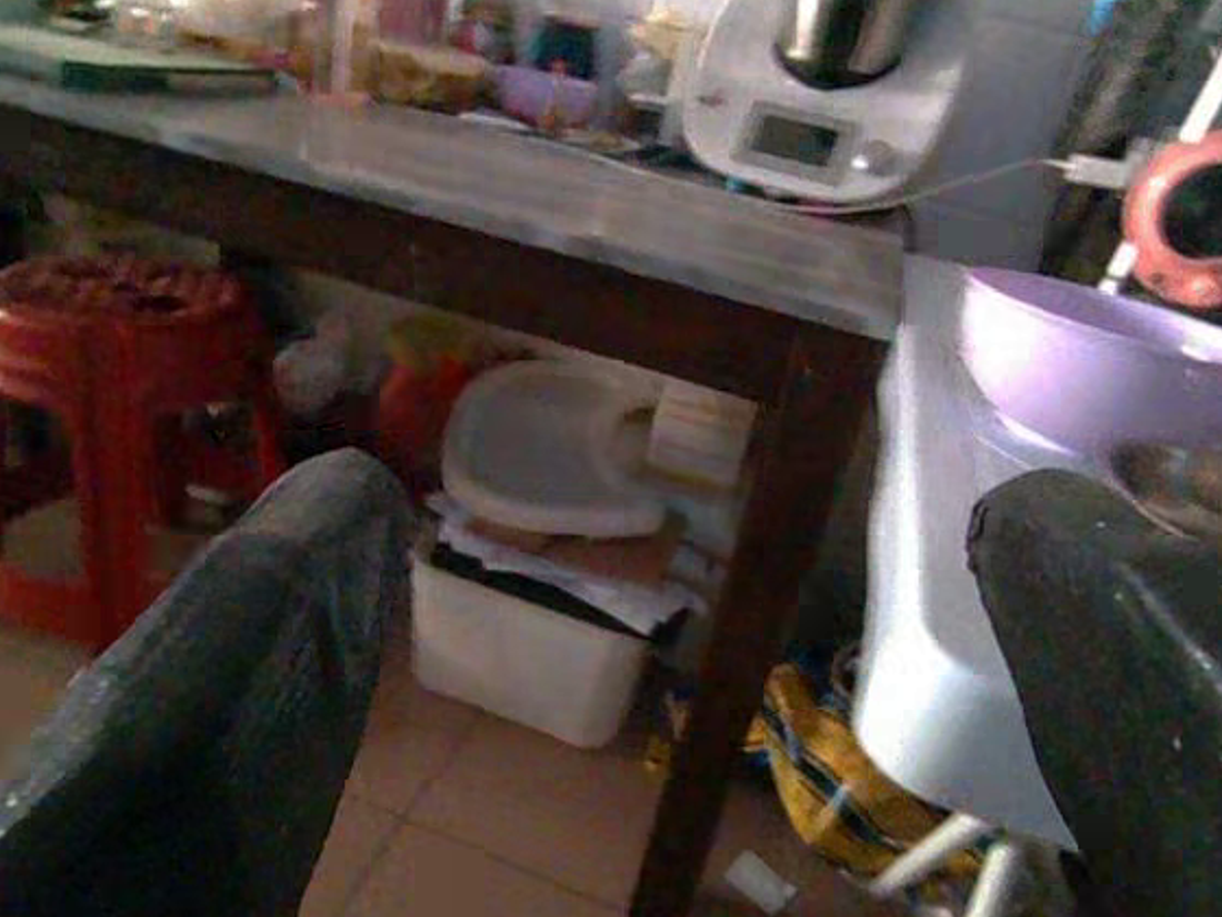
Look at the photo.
- Measure the white bin for me, longest side. Measure in millimeters.
- around 289 mm
